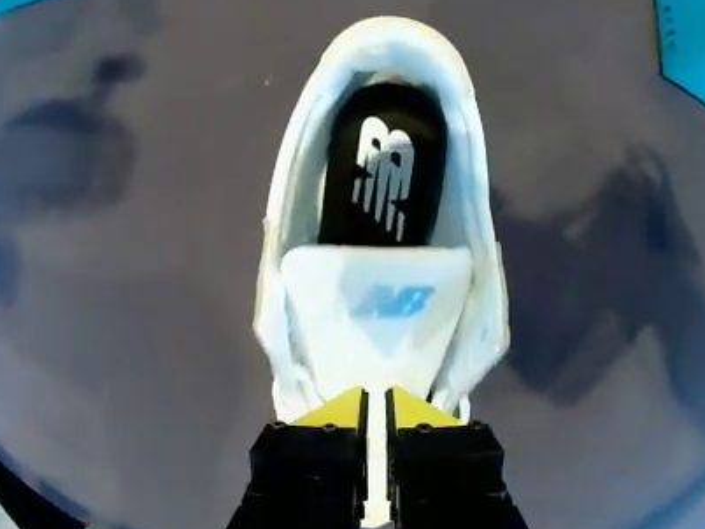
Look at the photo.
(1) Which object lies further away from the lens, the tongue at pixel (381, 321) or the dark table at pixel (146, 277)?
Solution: dark table
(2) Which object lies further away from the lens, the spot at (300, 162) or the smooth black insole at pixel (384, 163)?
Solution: smooth black insole at pixel (384, 163)
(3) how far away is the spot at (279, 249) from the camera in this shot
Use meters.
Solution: 0.133
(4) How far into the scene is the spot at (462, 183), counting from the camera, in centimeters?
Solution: 12.8
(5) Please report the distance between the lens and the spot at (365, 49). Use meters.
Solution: 0.110
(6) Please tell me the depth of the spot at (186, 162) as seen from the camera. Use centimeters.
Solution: 22.7
